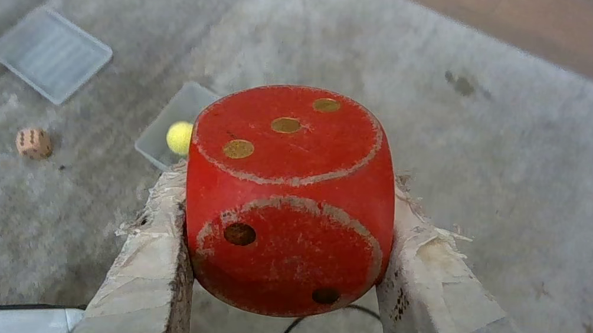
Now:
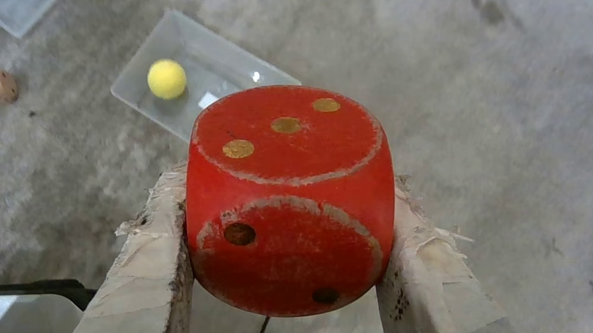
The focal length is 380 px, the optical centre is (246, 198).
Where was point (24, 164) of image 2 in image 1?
[50, 211]
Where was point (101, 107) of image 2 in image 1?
[123, 162]
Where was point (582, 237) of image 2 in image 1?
[569, 281]
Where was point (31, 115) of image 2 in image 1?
[61, 168]
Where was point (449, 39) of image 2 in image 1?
[429, 107]
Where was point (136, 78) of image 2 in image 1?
[156, 138]
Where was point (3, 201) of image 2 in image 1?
[28, 244]
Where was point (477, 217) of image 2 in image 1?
[467, 261]
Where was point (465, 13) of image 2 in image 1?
[441, 86]
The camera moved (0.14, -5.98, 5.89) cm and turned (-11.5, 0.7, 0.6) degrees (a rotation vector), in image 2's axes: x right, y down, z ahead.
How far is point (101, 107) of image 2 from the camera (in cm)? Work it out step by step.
In image 1: (123, 162)
Lens distortion: small
Without the rotation = (123, 162) rotated by (11.5, -0.7, -0.6) degrees = (112, 84)
Shift in y = 84 - 107 = -23 px
Pixels from centre = 84 - 198 = -114 px
Depth = (focal length * move down - pixels from centre * move ahead) / shift = (380 * (-5.98) - (-114) * 5.89) / (-23) = (-2272.4 - (-671.46)) / (-23) = -1600.94 / (-23) = 69.6 cm
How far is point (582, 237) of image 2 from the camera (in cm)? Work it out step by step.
In image 1: (569, 281)
Lens distortion: too large to triangulate
Depth by eye ≈ 63.7 cm
